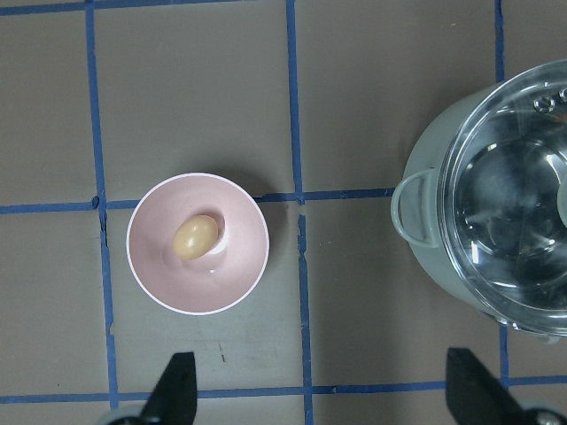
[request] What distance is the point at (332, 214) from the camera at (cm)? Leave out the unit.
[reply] 49.2
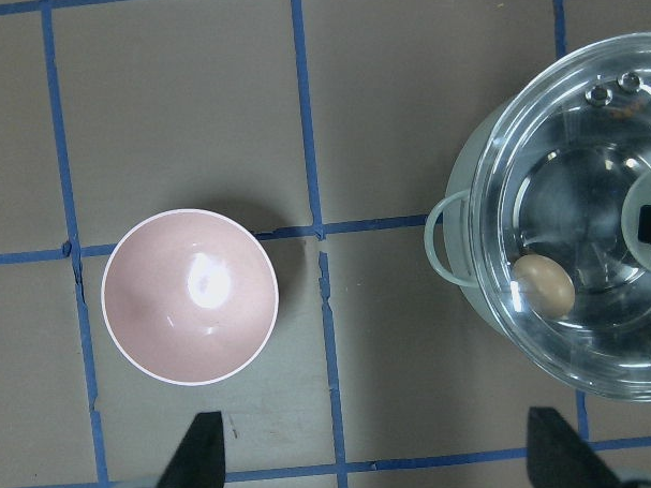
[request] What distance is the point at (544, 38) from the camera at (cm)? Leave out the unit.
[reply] 46.1
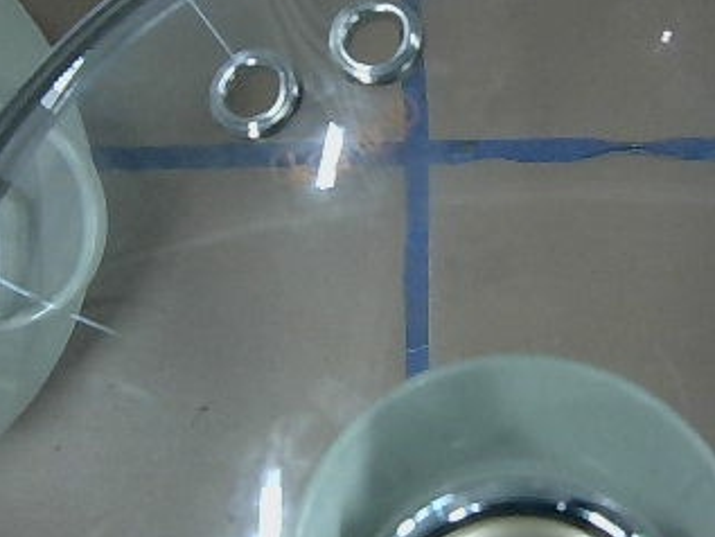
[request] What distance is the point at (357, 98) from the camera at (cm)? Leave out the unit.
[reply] 39.5
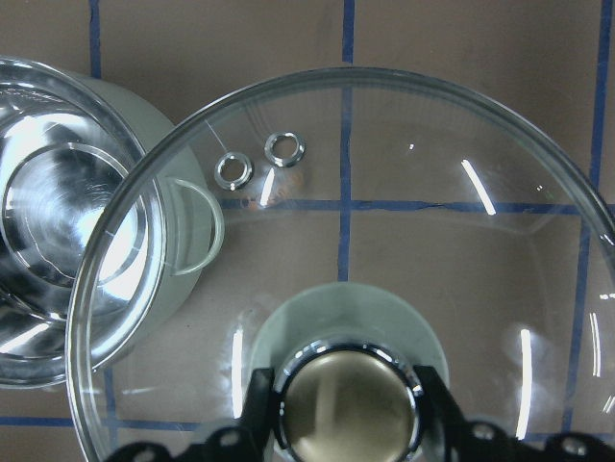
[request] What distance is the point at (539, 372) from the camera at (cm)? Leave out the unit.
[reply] 44.7
